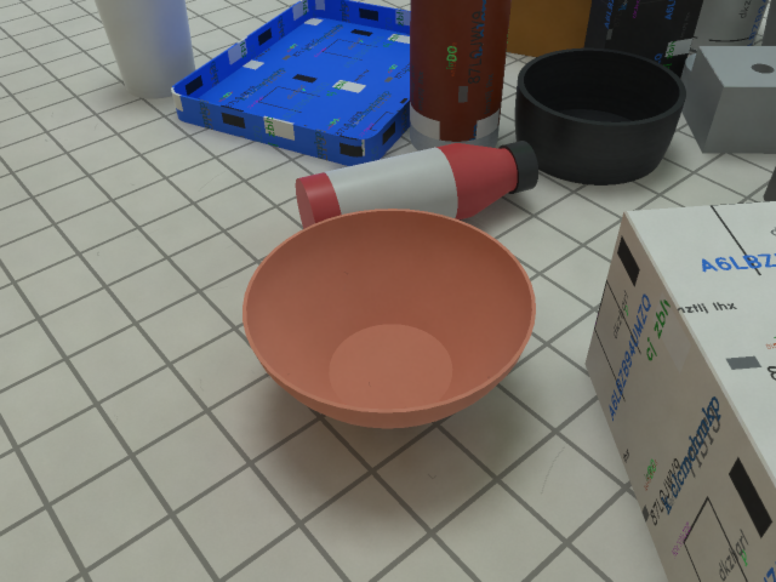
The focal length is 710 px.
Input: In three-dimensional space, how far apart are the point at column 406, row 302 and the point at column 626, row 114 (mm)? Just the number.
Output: 258
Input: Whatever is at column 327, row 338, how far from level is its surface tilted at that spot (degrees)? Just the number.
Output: 45
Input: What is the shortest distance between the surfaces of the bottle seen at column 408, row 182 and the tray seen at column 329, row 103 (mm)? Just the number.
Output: 45
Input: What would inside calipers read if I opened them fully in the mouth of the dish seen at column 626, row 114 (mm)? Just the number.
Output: 98
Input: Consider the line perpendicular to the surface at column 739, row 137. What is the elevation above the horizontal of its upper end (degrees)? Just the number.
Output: 0
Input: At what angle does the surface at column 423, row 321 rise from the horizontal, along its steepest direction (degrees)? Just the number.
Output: 44
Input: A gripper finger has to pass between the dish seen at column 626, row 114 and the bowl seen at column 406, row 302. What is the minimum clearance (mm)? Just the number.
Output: 132
